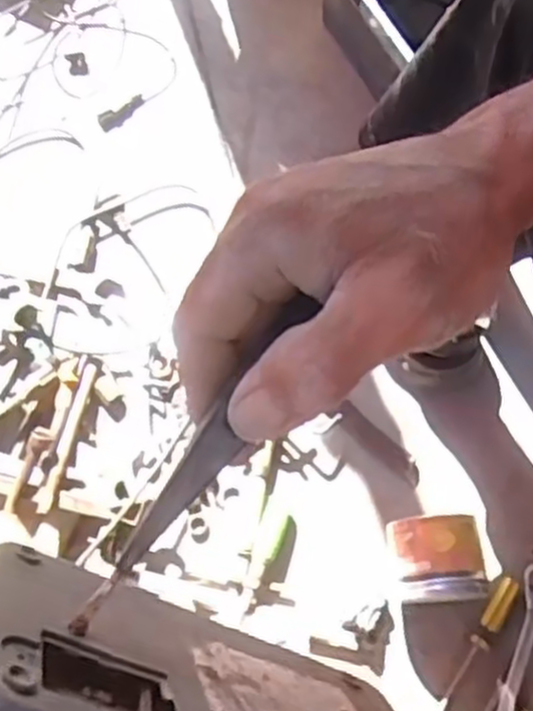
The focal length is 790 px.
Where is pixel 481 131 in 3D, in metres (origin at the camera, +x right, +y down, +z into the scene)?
(0.071, -0.074, 0.248)

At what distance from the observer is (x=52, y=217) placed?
883mm

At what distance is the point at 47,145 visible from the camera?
3.034ft

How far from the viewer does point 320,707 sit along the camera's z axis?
0.274 meters

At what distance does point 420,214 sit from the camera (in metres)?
0.226

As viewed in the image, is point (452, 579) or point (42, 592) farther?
point (452, 579)

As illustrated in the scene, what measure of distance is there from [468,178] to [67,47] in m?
0.859

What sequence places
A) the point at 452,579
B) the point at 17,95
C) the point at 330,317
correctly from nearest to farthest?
1. the point at 330,317
2. the point at 452,579
3. the point at 17,95

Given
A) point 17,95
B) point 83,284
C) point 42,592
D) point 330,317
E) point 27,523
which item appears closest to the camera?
point 330,317

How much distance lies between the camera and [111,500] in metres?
0.741

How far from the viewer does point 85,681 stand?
0.239 metres

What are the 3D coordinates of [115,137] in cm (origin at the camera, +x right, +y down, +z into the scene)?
(-17.7, -25.9, 91.7)

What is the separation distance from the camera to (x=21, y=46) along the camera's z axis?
970 mm

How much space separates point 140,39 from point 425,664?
2.545 ft

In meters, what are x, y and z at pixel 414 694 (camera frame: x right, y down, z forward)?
(0.130, 0.287, 0.719)

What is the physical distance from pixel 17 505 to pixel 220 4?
2.077 feet

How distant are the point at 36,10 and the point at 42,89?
11.5 centimetres

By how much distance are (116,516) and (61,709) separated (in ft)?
1.762

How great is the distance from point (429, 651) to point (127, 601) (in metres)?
0.521

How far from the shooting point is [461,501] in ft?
2.520

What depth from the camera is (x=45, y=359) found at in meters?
0.802

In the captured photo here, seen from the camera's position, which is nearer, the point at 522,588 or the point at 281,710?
the point at 281,710

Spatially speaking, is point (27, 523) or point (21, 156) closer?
point (27, 523)
